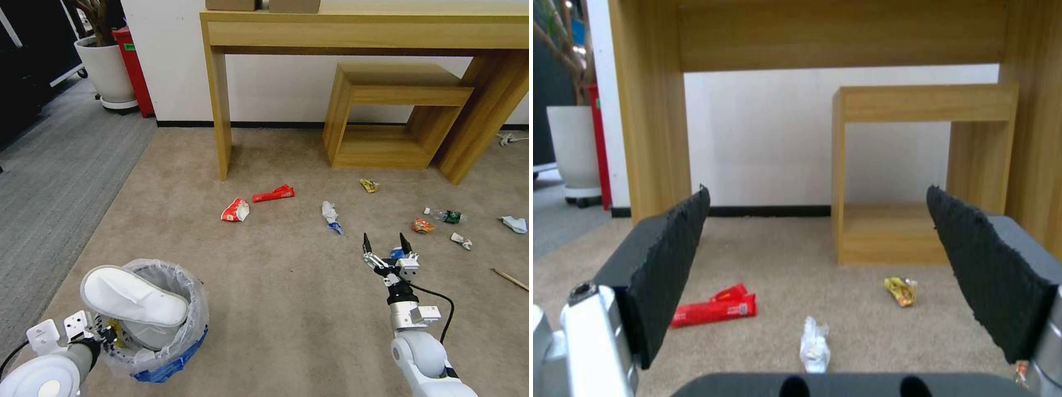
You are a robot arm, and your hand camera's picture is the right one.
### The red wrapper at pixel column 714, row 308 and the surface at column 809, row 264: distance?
roughly 0.386 meters

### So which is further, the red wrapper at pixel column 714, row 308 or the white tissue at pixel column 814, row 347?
the red wrapper

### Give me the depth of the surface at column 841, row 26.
roughly 1.016 meters

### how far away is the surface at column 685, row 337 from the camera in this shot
roughly 0.664 meters

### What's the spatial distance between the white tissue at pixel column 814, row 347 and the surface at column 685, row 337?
roughly 0.334 meters

